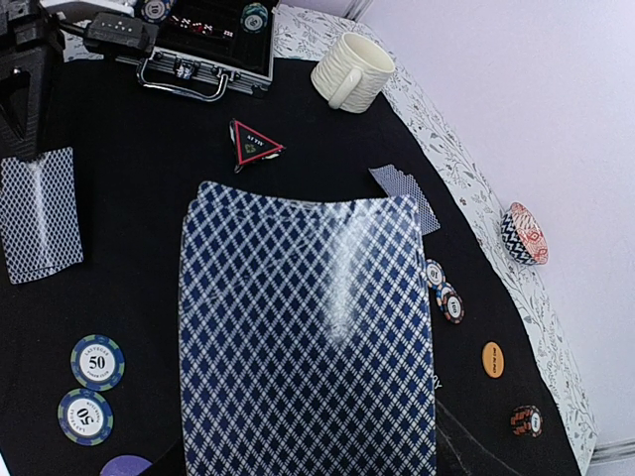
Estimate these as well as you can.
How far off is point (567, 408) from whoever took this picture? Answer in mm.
438 mm or so.
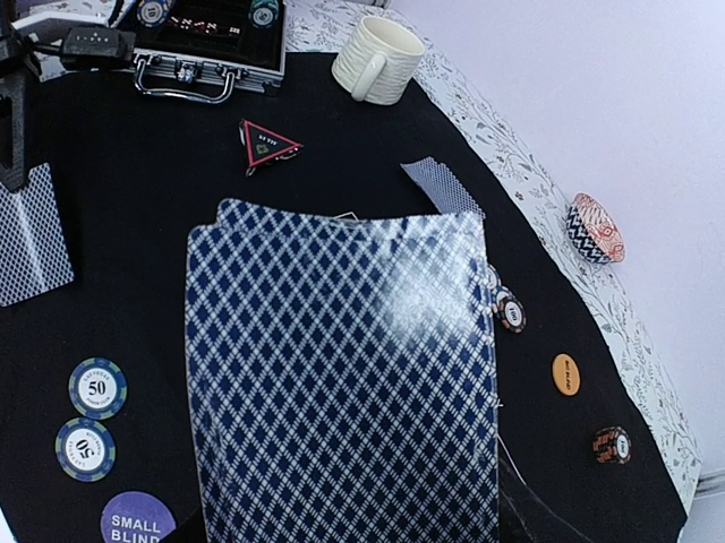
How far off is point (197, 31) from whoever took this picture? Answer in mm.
367 mm or so.
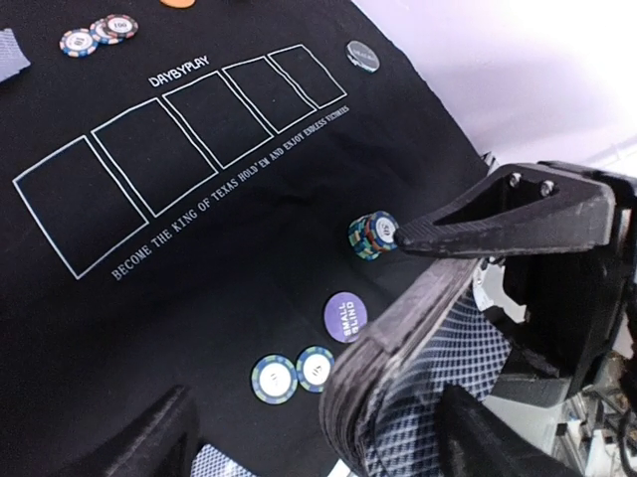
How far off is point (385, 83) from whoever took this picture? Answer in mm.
489 mm or so.
